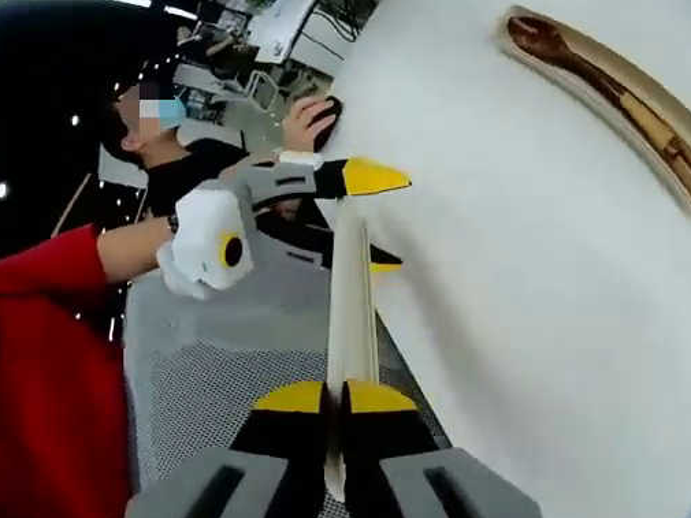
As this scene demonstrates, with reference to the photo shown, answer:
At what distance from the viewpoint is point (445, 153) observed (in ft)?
0.832

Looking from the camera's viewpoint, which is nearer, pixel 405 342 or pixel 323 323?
pixel 405 342

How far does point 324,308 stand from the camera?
0.339 meters

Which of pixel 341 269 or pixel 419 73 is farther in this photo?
pixel 419 73

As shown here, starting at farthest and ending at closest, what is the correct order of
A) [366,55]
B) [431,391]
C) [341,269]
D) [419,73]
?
[366,55], [419,73], [431,391], [341,269]

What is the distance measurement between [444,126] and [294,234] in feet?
0.599

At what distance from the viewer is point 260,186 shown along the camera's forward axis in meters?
0.218

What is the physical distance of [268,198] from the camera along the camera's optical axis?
0.226 metres

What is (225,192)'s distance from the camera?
0.198m

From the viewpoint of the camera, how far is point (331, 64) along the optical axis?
1.735 m

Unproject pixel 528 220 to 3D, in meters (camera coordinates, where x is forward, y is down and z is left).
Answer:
(0.181, -0.027, -0.135)

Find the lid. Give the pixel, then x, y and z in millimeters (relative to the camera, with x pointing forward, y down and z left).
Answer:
(350, 295), at (157, 20, -3)

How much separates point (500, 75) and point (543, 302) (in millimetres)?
203

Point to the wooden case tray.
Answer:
(621, 104)

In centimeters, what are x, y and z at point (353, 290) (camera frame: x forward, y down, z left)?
(16.2, 1.8, -0.5)

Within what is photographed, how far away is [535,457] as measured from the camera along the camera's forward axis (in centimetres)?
13.6

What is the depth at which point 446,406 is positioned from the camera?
0.213 m

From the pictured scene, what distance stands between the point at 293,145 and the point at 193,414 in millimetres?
411

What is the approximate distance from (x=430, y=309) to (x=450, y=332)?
0.101 feet
